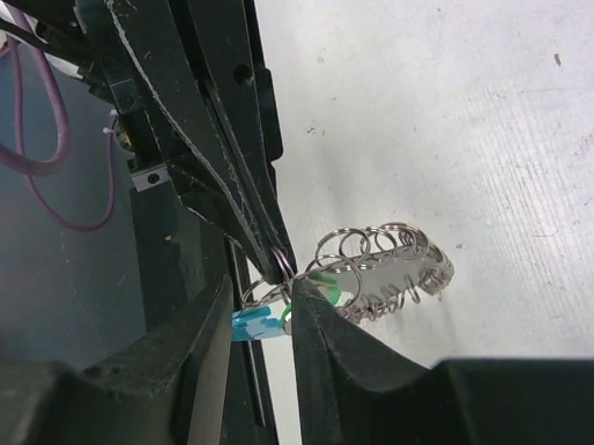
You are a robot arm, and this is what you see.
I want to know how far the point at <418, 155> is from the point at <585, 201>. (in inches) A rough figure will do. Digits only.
6

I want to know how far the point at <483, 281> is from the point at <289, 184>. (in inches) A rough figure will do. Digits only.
9

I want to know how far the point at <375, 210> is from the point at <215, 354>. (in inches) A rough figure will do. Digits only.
15

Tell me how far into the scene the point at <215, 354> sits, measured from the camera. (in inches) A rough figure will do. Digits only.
4

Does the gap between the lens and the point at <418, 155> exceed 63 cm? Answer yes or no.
no

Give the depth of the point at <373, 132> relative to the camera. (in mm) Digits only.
478

